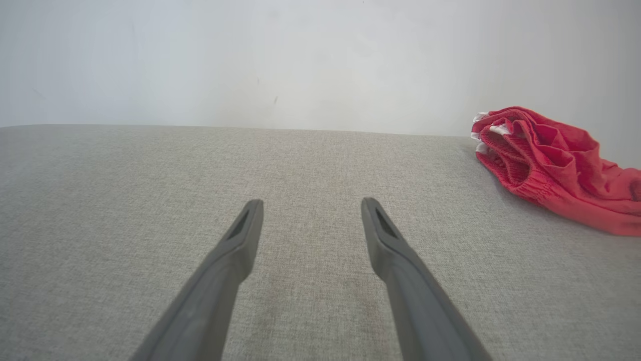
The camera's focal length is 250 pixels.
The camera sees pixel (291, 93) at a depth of 48 cm.
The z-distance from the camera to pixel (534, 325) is 13 cm.
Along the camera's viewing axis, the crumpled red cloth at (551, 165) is 18 cm out.
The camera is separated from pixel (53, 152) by 28 cm.
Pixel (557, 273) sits 16 cm from the camera.
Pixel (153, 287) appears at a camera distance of 14 cm.
